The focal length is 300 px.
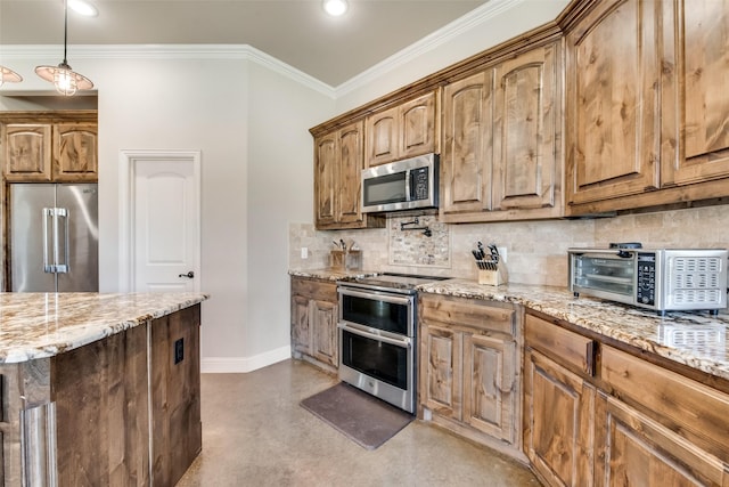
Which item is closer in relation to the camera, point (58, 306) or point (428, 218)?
point (58, 306)

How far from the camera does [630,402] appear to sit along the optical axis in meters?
1.05

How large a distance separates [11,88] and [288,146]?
270 centimetres

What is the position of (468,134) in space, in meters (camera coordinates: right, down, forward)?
(0.77, -0.80, 2.21)

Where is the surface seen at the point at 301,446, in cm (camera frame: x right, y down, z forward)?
(-40, 128, 190)

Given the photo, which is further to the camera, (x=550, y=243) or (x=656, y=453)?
(x=550, y=243)

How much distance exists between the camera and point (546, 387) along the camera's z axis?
1.51m

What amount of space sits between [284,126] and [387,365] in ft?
8.73

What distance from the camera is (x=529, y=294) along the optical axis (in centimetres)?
177

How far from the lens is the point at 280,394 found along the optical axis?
2.54 m

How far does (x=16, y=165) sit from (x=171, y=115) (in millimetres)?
1835

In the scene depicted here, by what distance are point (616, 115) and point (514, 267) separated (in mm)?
1152

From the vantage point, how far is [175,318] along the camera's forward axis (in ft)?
5.20

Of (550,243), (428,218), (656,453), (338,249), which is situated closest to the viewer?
(656,453)

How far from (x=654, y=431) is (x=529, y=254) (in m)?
1.40

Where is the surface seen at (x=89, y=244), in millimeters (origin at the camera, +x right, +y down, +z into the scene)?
(-2835, 12, 3107)

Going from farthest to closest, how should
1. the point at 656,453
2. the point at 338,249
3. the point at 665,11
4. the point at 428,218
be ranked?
the point at 338,249
the point at 428,218
the point at 665,11
the point at 656,453

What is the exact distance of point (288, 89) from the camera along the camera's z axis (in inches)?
131

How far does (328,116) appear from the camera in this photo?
12.3ft

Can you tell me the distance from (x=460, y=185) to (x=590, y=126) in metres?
0.84

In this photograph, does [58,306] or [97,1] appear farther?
[97,1]

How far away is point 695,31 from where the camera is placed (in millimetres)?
1155

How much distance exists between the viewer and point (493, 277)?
7.02 ft
